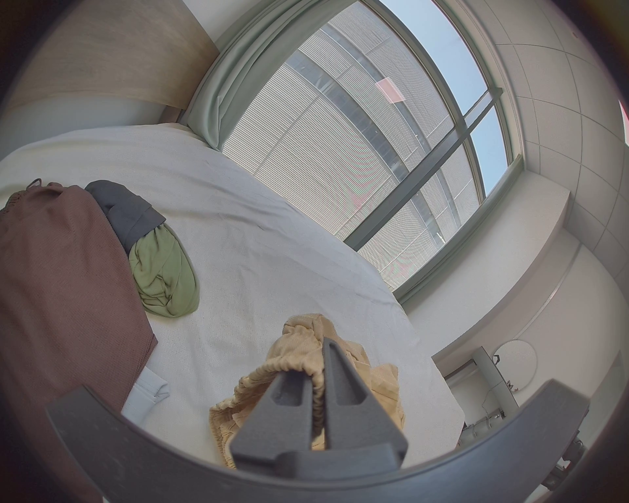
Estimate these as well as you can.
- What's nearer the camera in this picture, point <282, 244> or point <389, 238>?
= point <282, 244>
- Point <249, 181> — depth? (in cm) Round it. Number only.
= 80
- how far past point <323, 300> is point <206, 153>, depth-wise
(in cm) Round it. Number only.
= 17
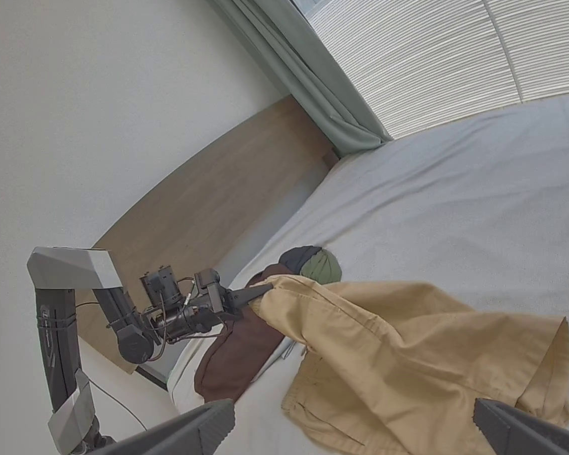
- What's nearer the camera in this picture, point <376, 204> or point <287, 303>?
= point <287, 303>
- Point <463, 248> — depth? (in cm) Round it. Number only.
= 40
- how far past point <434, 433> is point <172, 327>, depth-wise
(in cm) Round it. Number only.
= 23
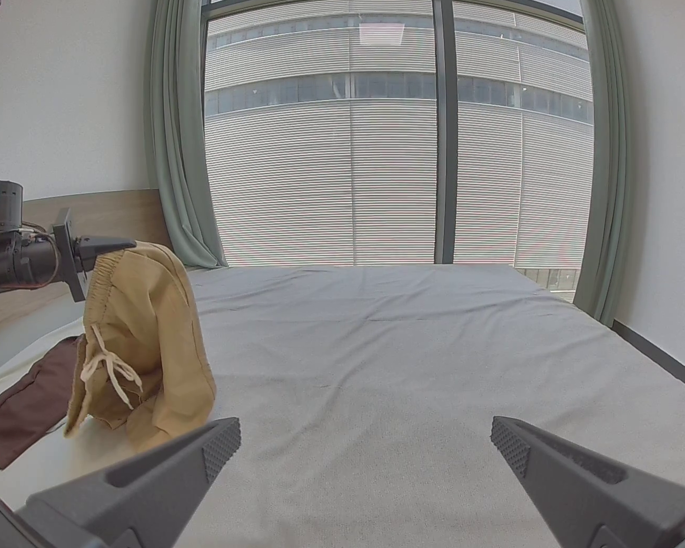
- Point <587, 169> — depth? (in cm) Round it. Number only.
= 121
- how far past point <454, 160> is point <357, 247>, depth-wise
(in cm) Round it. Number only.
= 29
